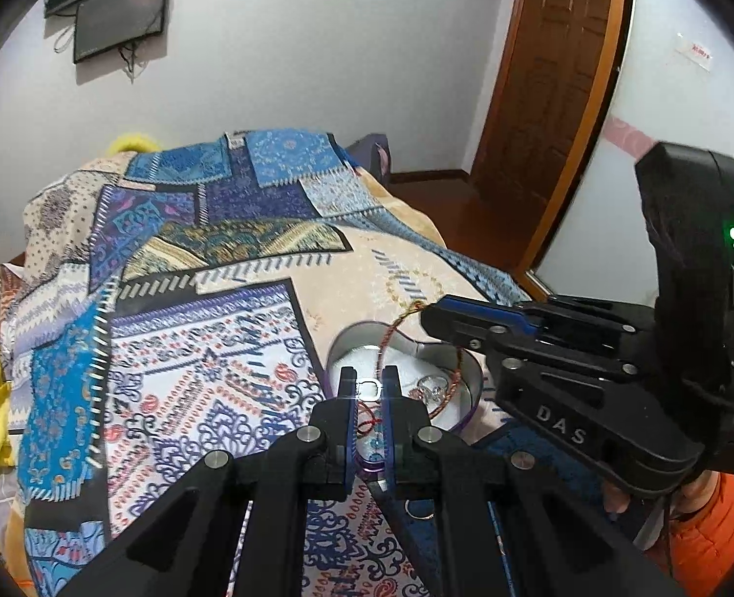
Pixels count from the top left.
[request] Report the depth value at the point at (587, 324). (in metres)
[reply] Estimated at 0.118 metres.
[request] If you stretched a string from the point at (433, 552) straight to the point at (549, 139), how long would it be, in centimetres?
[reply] It's about 191.3 centimetres.
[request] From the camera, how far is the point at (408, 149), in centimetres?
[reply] The point at (408, 149) sits about 169.5 centimetres away.
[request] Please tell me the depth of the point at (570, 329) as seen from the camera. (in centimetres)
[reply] 12.6 centimetres or so.
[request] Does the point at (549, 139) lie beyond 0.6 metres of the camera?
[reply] Yes.
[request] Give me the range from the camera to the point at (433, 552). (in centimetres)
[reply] The camera is 12.3 centimetres from the point at (433, 552).
